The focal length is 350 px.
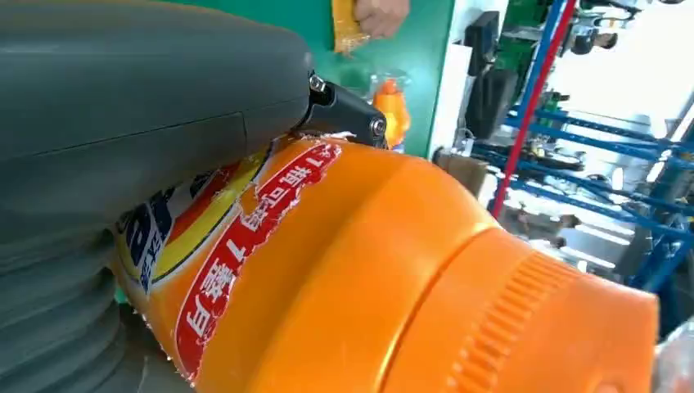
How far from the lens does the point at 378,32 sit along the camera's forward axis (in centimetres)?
47.2

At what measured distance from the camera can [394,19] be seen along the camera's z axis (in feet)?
1.519
